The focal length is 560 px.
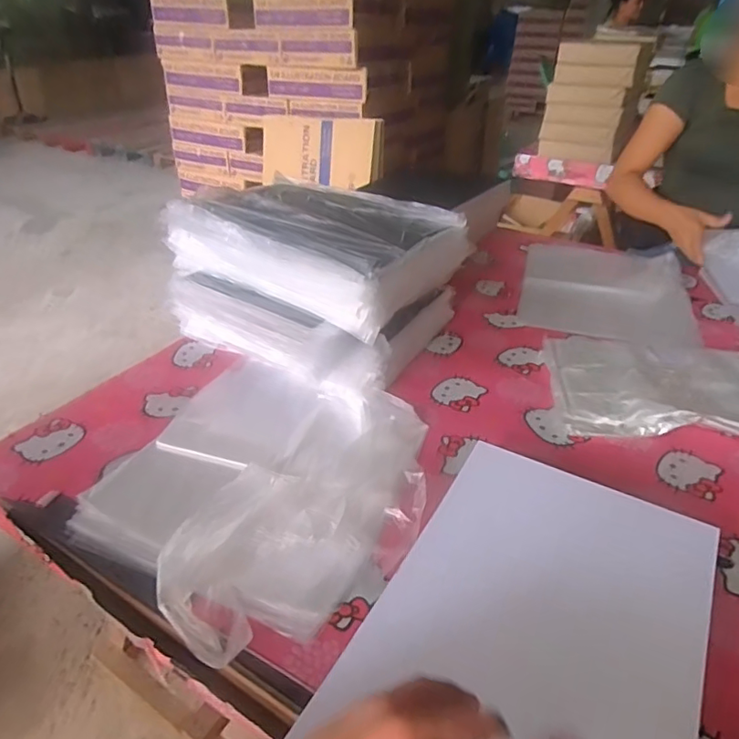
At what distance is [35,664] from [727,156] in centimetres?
212.8

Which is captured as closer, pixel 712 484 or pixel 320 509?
pixel 320 509

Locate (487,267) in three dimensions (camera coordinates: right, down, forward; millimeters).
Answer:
(271, -233, 1285)

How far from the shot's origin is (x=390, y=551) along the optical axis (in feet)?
1.962

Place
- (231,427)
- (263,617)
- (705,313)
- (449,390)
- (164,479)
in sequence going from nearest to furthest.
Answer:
(263,617)
(164,479)
(231,427)
(449,390)
(705,313)

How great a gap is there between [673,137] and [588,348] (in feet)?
2.358

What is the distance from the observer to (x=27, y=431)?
2.517 ft

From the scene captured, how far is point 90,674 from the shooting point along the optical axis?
1.405 metres

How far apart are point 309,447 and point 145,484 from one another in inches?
8.16

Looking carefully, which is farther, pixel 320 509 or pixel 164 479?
pixel 164 479

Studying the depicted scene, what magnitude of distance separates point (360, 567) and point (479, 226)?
41.45 inches

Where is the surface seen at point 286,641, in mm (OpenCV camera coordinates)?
(-78, 254, 523)

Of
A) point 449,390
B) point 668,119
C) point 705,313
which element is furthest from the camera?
point 668,119

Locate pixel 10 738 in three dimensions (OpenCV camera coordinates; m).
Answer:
(-0.821, 0.844, 1.280)

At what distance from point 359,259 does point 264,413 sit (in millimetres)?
263

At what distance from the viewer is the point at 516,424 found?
31.94 inches

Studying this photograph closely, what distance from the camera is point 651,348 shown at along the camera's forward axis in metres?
0.946

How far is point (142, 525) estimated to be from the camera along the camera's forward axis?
0.646 metres

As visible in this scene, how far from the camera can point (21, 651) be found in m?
1.431

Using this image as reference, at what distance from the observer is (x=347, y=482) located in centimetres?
67.6

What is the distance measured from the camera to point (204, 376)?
2.991 ft

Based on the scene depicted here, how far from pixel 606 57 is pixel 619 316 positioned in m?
1.464

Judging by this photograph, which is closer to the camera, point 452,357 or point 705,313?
point 452,357
